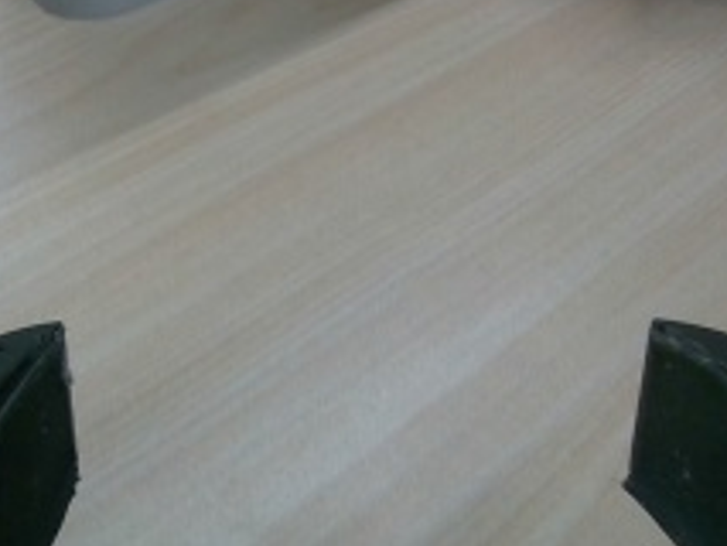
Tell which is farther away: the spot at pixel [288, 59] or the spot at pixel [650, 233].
the spot at pixel [288, 59]
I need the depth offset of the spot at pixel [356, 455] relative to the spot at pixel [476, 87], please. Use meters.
-0.080 meters
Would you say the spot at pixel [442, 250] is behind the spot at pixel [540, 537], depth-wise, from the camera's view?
yes
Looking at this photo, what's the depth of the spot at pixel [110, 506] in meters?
0.141 meters
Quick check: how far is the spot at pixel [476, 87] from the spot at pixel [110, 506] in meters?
0.161 meters
